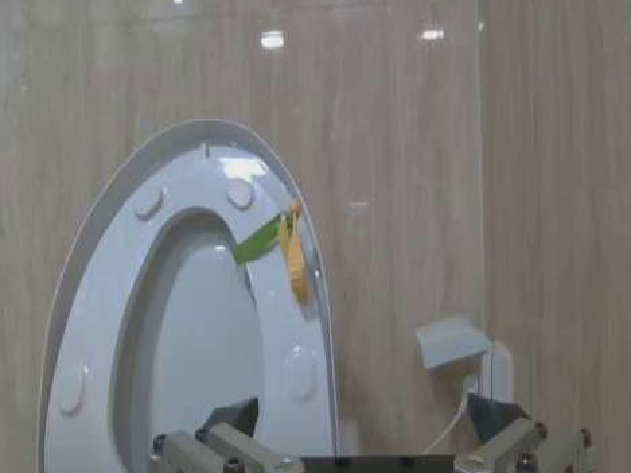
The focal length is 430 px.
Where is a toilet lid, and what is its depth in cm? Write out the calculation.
Position in the image: (202, 326)
Edges: (46, 348), (328, 332)
Size in pixels = √((328 − 46)² + (348 − 332)²) = 282 px
True size ≈ 37.9 cm
Distance = focal length × true size / size in pixels = 430 × 37.9 / 282 = 57.8 cm
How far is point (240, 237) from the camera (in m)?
0.59
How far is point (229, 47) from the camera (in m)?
0.89
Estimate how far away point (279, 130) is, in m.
0.89
